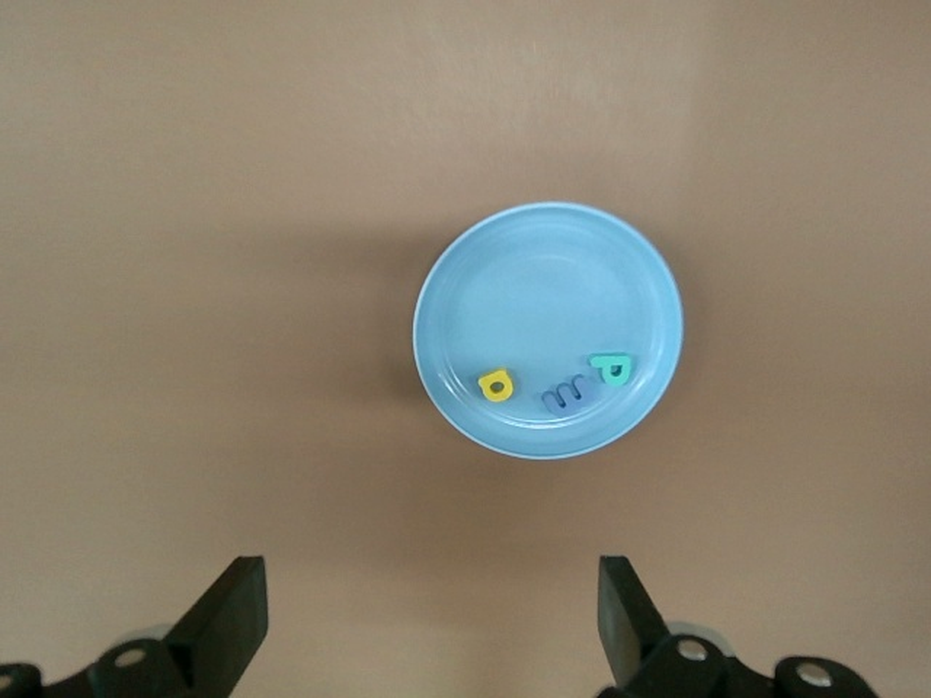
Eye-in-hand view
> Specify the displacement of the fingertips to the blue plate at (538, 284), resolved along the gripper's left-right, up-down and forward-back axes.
0.061 meters right, 0.092 meters up, 0.267 meters forward
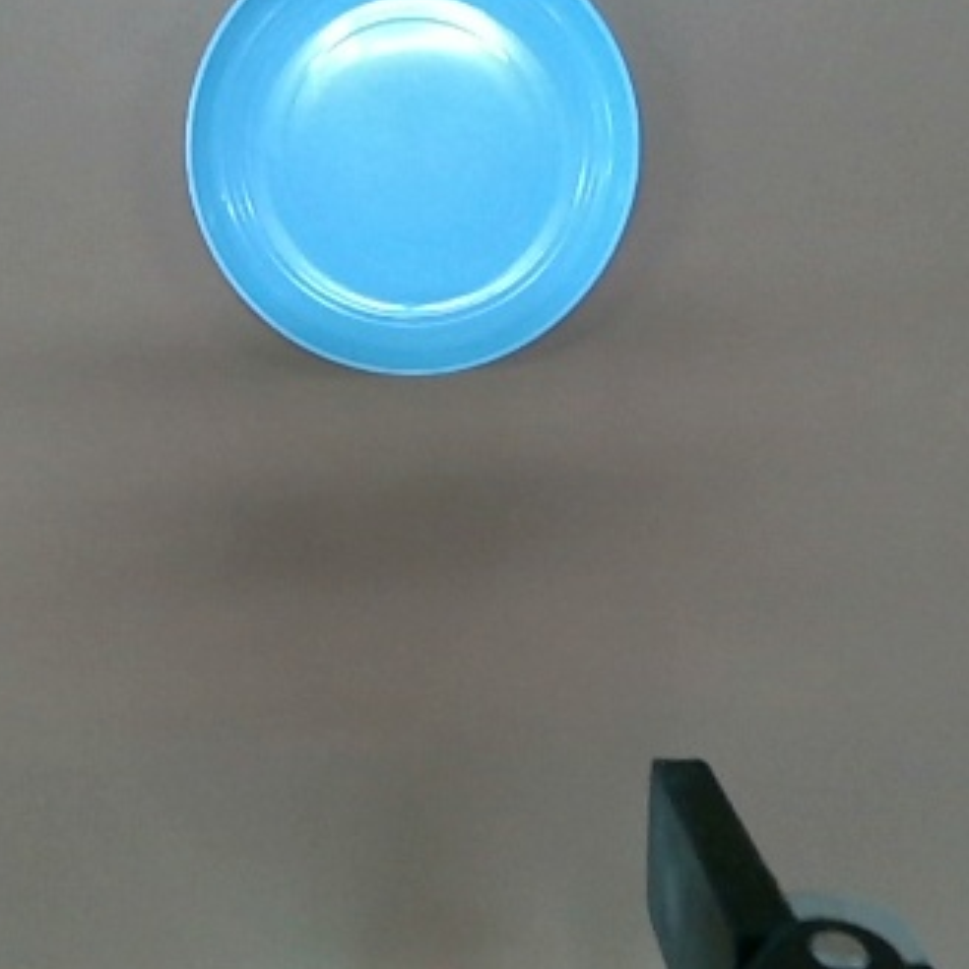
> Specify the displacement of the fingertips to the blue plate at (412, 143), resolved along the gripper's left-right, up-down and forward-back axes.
0.021 meters right, 0.125 meters up, 0.364 meters forward
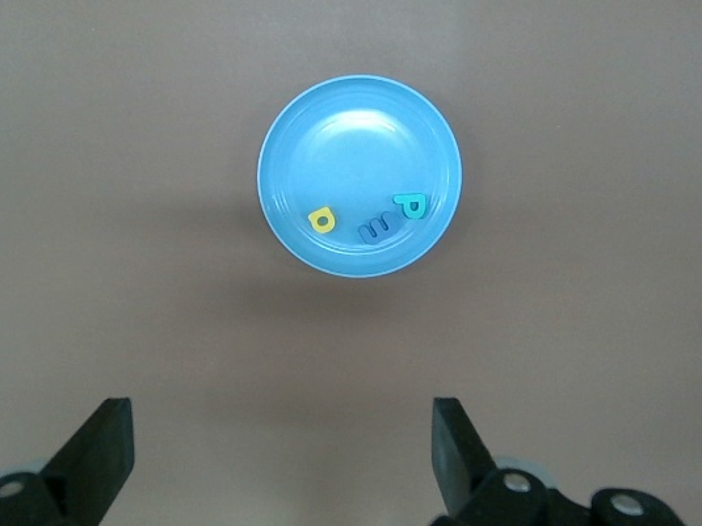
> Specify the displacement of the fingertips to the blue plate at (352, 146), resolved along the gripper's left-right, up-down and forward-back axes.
0.045 meters right, 0.102 meters up, 0.351 meters forward
